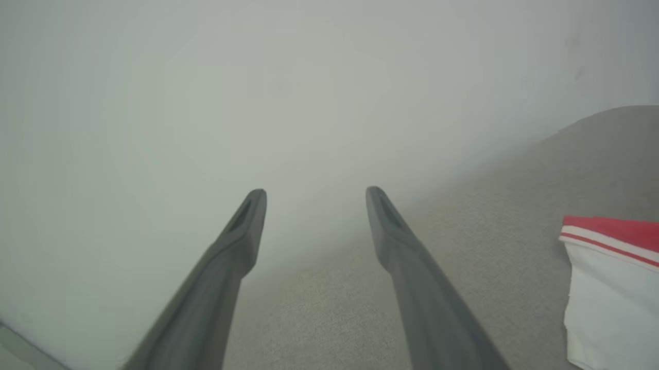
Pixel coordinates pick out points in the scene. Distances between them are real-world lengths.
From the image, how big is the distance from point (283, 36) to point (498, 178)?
44.3cm

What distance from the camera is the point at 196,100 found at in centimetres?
41.9

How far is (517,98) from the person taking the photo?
591 mm

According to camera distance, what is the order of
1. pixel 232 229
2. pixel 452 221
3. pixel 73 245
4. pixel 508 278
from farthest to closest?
pixel 73 245 > pixel 452 221 > pixel 508 278 > pixel 232 229

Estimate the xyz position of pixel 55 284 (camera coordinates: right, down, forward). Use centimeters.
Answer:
(-51.4, 20.2, 43.5)

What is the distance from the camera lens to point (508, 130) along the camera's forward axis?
24.08 inches

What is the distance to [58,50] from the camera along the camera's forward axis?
1.139ft

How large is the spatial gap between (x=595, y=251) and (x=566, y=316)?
7.3 cm

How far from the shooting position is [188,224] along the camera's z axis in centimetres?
47.2

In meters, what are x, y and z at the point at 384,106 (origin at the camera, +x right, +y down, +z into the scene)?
(0.110, -0.145, 0.509)

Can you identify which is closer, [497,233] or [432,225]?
[497,233]

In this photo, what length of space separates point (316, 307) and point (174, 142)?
35.4 centimetres

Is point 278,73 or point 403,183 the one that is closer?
point 278,73

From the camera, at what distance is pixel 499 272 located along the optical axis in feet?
0.881

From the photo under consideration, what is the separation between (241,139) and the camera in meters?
0.455

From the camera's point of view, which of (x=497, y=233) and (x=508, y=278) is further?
(x=497, y=233)

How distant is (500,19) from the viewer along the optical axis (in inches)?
20.61

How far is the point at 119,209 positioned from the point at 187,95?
0.238 metres

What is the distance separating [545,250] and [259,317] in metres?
0.361

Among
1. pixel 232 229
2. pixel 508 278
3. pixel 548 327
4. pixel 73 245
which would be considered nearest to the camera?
pixel 232 229

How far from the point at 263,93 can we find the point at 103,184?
1.034ft

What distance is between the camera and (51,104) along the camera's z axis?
36.2 cm

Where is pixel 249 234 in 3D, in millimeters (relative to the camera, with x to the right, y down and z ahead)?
(-27, 19, 85)
